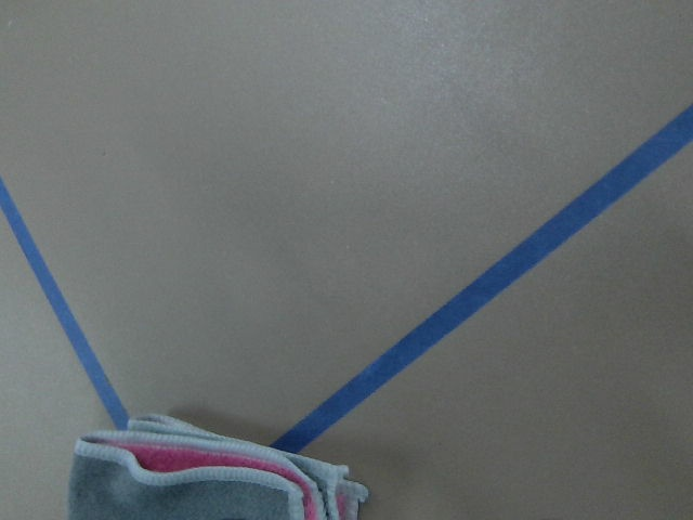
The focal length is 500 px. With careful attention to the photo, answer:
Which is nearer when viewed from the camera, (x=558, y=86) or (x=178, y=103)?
(x=558, y=86)

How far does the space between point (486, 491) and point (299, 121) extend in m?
0.18

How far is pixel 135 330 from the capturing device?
0.859 feet

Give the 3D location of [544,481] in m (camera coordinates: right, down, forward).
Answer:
(0.075, 0.085, 0.190)

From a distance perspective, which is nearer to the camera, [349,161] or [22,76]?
[349,161]

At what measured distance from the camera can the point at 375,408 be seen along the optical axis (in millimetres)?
214

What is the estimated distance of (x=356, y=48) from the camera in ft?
0.76

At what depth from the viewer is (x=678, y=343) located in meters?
0.18

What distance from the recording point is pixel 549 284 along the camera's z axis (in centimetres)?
19.4

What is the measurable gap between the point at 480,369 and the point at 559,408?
0.104ft

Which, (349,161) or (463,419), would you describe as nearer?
(463,419)

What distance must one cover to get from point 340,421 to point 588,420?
99 millimetres

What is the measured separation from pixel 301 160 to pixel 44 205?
0.17 meters

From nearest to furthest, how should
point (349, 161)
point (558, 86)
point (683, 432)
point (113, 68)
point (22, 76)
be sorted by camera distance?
1. point (683, 432)
2. point (558, 86)
3. point (349, 161)
4. point (113, 68)
5. point (22, 76)

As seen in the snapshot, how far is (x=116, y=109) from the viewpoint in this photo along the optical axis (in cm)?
28.0

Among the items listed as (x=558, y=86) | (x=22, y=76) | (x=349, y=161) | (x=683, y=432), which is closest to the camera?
(x=683, y=432)

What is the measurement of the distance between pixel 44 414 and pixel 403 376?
208 millimetres

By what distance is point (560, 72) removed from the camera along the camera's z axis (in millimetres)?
199

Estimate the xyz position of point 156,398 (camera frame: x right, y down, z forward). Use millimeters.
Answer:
(-97, 71, 253)

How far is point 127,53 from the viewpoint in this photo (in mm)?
281

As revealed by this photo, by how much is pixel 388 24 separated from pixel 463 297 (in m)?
0.13

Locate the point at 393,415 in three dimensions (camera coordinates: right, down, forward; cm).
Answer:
(2.0, 6.6, 21.1)

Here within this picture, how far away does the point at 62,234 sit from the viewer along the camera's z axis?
0.29 meters
